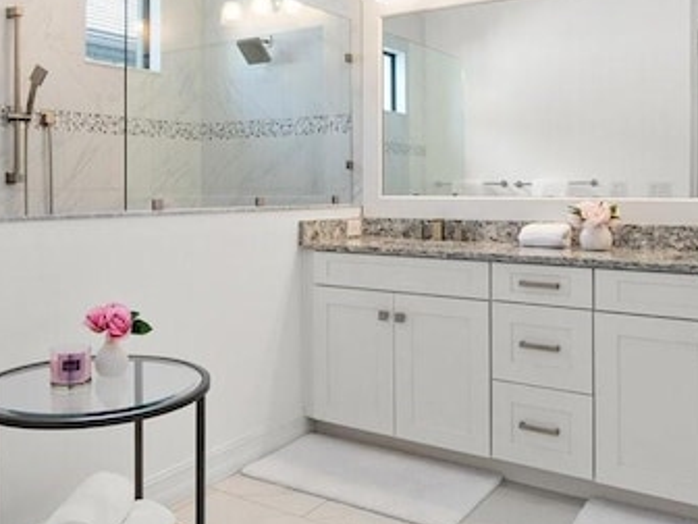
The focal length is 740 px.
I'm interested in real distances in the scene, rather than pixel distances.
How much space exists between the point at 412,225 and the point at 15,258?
1.90 meters

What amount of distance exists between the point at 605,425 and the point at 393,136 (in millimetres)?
1639

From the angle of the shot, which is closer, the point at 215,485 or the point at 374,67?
the point at 215,485

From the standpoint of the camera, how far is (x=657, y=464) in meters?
2.43

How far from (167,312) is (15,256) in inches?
24.7

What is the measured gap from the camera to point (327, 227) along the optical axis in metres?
3.29

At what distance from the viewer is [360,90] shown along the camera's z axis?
361cm

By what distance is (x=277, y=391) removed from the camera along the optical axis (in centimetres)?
303

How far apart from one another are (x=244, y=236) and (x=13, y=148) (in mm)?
1166

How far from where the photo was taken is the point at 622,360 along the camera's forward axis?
2459mm

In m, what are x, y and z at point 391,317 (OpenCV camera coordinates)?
(0.16, 0.21, 2.92)

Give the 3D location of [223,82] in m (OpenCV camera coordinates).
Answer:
(-0.57, -0.81, 3.27)

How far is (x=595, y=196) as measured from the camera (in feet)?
9.91

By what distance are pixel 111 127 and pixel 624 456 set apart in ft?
8.60

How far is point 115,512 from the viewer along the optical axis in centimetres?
179

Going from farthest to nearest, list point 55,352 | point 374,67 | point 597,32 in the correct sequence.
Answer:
1. point 374,67
2. point 597,32
3. point 55,352

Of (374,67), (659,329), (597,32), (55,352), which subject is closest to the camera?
(55,352)

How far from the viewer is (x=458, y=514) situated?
2493mm

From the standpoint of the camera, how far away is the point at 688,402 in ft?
7.74

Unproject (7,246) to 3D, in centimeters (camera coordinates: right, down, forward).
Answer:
(-93, -4, 196)

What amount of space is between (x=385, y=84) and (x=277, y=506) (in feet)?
6.54

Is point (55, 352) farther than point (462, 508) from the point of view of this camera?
No

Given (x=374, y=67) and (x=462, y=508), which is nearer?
(x=462, y=508)
